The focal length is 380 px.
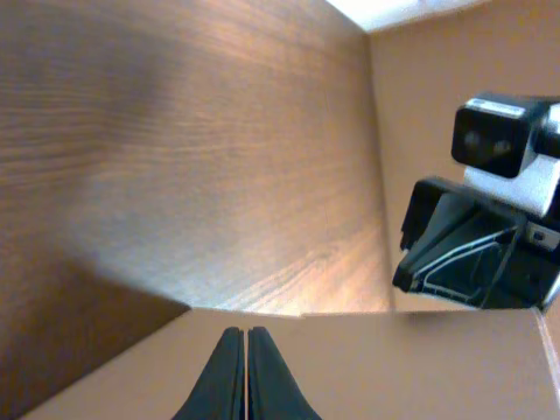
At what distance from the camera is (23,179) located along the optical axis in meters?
0.200

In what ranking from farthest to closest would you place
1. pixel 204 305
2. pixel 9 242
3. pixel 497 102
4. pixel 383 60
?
pixel 383 60
pixel 204 305
pixel 497 102
pixel 9 242

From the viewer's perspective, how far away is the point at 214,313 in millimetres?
298

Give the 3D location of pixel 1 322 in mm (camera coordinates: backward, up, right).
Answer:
(-186, -59, -146)

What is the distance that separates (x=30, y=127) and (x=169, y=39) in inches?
5.85

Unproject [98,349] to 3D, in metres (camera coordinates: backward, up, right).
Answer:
(-0.234, -0.090, -0.117)

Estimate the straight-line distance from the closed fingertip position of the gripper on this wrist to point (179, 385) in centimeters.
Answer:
11.4

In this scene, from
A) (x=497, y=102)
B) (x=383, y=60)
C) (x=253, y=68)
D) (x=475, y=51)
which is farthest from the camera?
(x=383, y=60)

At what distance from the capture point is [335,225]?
61.4 cm

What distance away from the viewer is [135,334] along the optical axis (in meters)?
0.261

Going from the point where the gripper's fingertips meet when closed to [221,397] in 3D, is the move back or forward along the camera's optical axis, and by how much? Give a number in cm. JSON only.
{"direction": "back", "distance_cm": 3.4}

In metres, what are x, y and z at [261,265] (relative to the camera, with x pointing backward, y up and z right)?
(-0.414, -0.061, -0.021)

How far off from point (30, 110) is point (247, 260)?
0.241 metres

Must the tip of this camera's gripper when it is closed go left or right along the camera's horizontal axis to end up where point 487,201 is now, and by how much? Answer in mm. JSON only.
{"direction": "right", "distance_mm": 137}

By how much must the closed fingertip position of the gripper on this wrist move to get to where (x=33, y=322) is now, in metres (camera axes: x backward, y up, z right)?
(-0.105, -0.029, -0.129)

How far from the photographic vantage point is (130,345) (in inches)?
10.08

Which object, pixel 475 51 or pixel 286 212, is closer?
pixel 286 212

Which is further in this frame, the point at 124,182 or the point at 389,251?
the point at 389,251

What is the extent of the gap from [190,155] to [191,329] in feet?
0.474

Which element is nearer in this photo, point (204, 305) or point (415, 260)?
point (415, 260)

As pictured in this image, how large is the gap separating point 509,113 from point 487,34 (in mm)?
688

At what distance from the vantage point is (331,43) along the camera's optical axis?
0.653 metres

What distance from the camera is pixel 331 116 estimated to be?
0.633 metres

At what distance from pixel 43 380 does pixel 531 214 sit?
30.5 centimetres

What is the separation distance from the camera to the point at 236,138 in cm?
38.6

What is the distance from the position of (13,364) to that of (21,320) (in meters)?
0.023

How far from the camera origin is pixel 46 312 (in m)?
0.206
